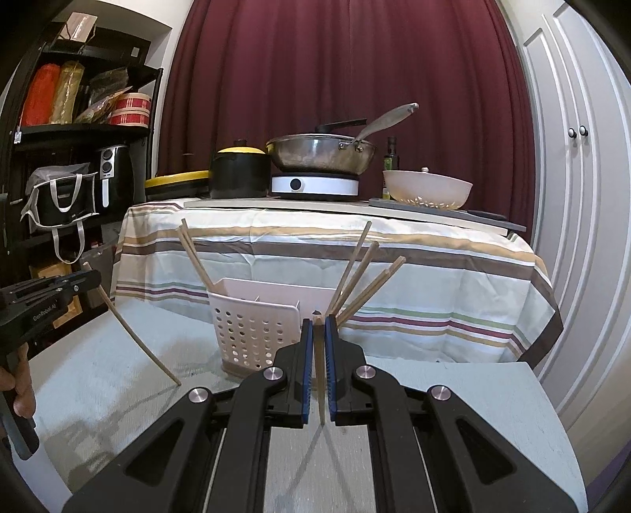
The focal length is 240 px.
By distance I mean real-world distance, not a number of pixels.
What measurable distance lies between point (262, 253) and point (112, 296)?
696mm

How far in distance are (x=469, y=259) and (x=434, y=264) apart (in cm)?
7.8

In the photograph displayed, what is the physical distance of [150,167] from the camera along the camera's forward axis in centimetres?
89.1

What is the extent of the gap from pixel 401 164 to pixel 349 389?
0.96m

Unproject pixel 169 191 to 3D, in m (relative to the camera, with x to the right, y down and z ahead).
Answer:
(-0.515, -0.259, 0.695)

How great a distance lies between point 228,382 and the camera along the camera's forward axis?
13.09 inches

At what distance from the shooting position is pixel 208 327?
0.47 metres

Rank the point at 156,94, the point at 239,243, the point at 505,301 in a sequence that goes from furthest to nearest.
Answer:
the point at 156,94
the point at 239,243
the point at 505,301

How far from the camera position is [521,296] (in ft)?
1.21

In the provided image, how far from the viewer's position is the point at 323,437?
9.89 inches

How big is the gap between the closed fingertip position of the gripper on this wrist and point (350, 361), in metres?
0.04

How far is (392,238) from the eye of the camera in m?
0.44

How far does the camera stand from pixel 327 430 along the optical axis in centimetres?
26.3

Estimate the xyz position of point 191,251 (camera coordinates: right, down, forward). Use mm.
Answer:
(-166, -20, 286)

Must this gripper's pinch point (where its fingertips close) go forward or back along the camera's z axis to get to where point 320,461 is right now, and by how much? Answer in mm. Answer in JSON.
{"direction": "forward", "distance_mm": 87}

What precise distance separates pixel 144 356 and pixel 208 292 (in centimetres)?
22.2

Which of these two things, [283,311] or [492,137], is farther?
[492,137]

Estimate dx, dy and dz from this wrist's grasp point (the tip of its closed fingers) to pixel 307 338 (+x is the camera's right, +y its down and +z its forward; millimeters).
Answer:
(-6, -4, -26)

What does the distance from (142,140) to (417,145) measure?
1.28 metres

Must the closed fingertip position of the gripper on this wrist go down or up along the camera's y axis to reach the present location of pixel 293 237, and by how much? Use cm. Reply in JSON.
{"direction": "up", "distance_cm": 9.5}

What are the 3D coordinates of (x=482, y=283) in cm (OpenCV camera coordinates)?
(33.0, 3.6, 40.6)

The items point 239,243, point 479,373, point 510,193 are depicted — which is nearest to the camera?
point 479,373

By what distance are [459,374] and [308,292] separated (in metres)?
0.31

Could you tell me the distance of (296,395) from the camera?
72 mm

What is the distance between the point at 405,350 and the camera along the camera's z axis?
1.601ft

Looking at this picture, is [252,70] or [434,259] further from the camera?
[252,70]

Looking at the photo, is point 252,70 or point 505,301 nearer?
point 505,301
